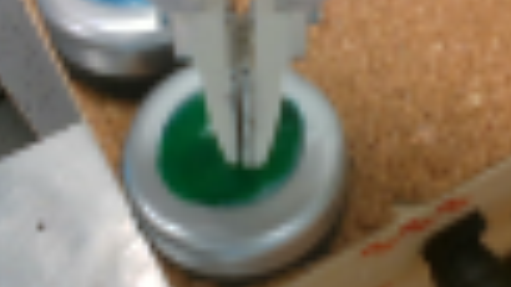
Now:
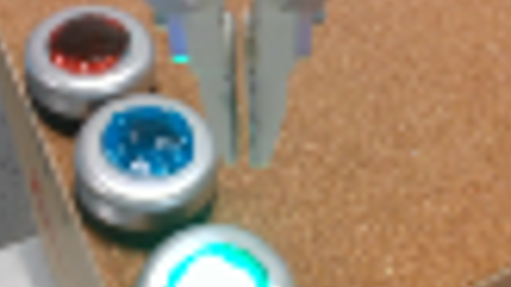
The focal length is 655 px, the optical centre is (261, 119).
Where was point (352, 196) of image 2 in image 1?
[421, 10]
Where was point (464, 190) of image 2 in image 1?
out of view
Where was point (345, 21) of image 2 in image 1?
out of view
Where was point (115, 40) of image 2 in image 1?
out of view
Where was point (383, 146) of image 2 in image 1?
out of view
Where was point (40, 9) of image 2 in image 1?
out of view
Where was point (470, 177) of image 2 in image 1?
out of view
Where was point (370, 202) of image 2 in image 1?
[446, 14]
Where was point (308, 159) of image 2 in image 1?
out of view
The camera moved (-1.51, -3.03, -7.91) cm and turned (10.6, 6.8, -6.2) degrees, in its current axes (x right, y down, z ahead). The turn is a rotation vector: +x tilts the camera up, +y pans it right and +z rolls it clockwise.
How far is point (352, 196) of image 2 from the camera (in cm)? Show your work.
Same point in image 1: (421, 10)
Lens distortion: small
With the camera's turn undone = (421, 10) rotated by (-10.6, -6.8, 6.2) degrees = (343, 146)
Disparity in y = 146 - 196 = -50 px
Pixels from centre = 146 - 119 = 27 px
Depth = (focal length · move down - pixels from centre · move ahead) / disparity = (655 · (-3.03) - 27 · (-7.91)) / (-50) = (-1984.65 - (-213.57)) / (-50) = -1771.08 / (-50) = 35.4 cm
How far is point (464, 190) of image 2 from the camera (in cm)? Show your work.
Same point in image 1: out of view, so can't triangulate
Estimated depth ≈ 35.9 cm
